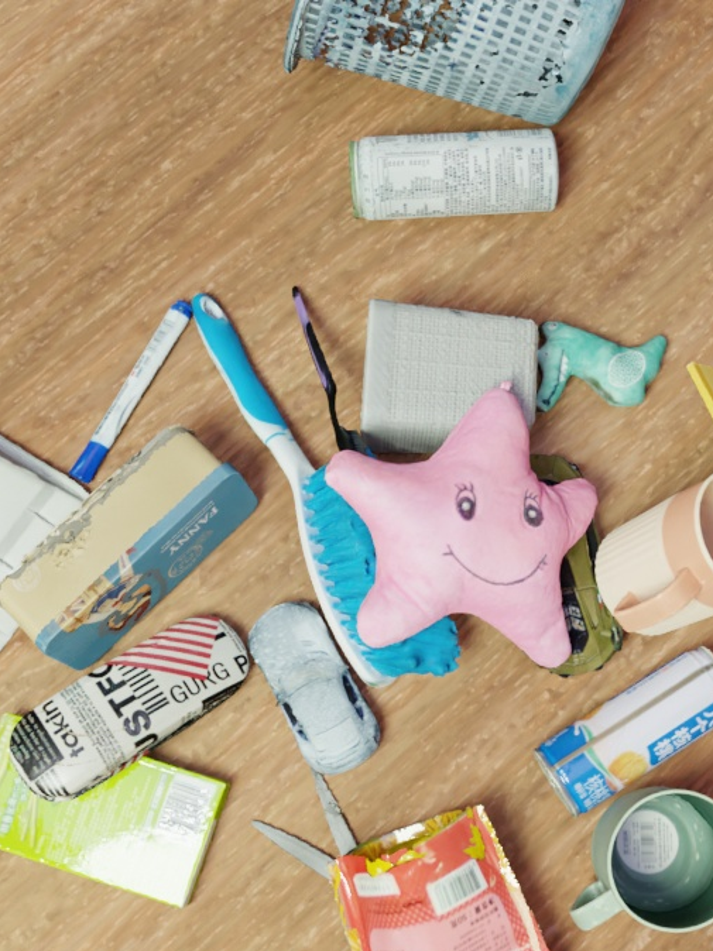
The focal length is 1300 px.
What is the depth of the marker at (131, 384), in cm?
91.2
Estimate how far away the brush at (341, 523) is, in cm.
87.3
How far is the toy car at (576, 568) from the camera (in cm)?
88.3
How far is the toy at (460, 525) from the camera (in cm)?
80.9
